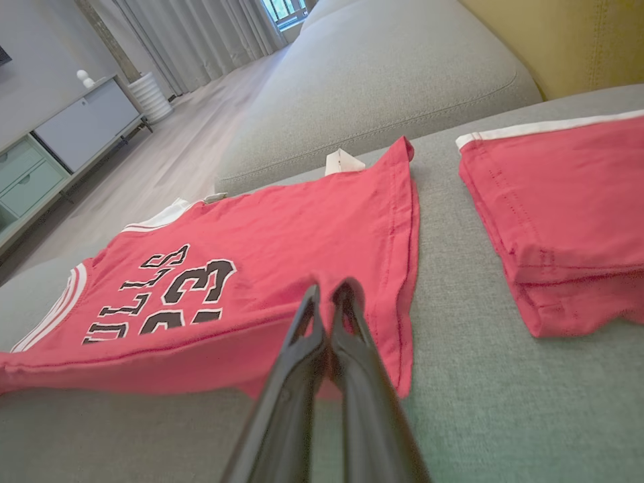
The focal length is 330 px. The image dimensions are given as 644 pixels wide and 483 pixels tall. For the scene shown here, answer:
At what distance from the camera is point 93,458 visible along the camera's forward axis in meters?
0.200

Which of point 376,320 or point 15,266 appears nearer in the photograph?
point 376,320

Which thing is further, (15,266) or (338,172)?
(15,266)

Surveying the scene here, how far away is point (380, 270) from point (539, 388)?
10.6cm

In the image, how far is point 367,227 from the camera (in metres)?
0.253

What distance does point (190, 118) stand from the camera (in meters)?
2.724

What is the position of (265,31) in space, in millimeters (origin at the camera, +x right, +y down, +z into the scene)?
(-545, -2023, 3313)

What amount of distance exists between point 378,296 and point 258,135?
49.0 centimetres

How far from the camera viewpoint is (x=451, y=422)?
14.3 cm

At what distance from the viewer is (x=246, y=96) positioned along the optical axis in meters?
2.490

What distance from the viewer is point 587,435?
123 millimetres

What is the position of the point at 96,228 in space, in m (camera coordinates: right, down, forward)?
(-1.175, -0.068, 1.726)

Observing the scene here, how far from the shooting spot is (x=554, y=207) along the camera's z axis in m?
0.176

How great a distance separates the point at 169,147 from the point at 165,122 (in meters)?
0.899

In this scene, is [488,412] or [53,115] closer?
[488,412]

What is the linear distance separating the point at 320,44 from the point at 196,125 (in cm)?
182.7

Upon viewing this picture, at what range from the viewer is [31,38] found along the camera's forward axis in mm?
2430

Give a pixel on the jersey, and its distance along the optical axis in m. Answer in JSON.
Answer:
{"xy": [620, 214], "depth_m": 0.153}

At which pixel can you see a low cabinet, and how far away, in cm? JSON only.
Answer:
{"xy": [29, 148], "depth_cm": 195.4}
